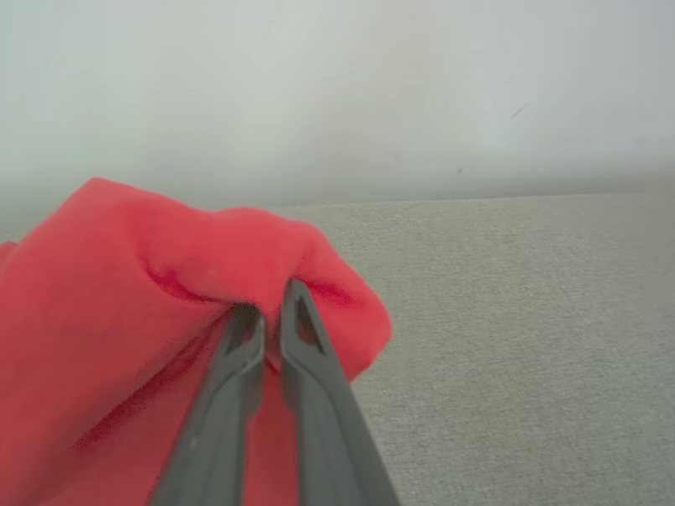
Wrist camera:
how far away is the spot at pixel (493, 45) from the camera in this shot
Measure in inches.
about 15.1 in
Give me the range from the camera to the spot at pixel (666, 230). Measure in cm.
about 39.0 cm
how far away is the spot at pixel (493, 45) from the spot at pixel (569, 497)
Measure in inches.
about 13.6 in
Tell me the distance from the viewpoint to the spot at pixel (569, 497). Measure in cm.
about 22.9 cm
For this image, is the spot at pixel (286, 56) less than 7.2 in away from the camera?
nope
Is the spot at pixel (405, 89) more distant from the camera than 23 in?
nope
